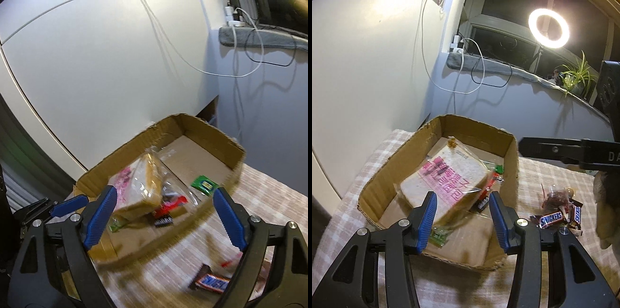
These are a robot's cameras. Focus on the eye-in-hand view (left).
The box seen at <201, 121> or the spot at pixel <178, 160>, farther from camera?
spot at pixel <178, 160>
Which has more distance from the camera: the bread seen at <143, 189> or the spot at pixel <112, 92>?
spot at pixel <112, 92>
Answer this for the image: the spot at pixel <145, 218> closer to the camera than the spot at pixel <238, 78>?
Yes
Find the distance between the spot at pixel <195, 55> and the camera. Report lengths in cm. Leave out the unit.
41
